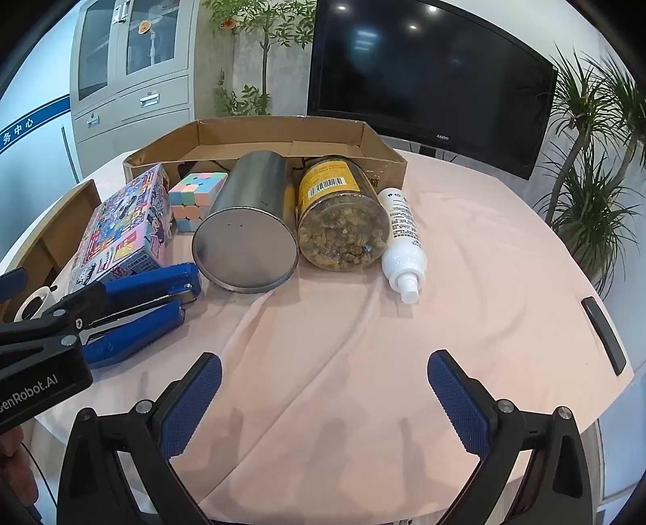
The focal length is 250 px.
1. Determine whether the surface at column 454, row 199 or the surface at column 187, row 273 is closer to the camera.
the surface at column 187, row 273
2. Which is further into the scene, the surface at column 153, row 287 or the surface at column 297, row 131?
the surface at column 297, row 131
3. Please report the distance between the lens and the surface at column 278, row 69.
84.1 cm
4. I'm trying to tell which is farther from the camera, the surface at column 253, row 177 or the surface at column 235, row 355.
the surface at column 253, row 177
